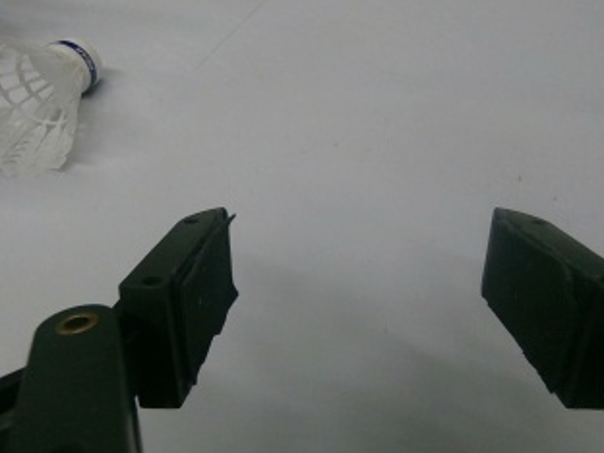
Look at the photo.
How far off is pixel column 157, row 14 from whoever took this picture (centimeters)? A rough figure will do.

It's 28 cm away.

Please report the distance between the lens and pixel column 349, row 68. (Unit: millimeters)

Roughly 214 mm from the viewpoint.

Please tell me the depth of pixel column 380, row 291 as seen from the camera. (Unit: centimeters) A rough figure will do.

It's 13 cm away.

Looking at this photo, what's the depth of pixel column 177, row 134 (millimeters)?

I'd estimate 198 mm.

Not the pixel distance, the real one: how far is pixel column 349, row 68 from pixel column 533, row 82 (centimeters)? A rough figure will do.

Somewhere around 9 cm.

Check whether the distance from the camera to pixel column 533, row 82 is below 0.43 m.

yes

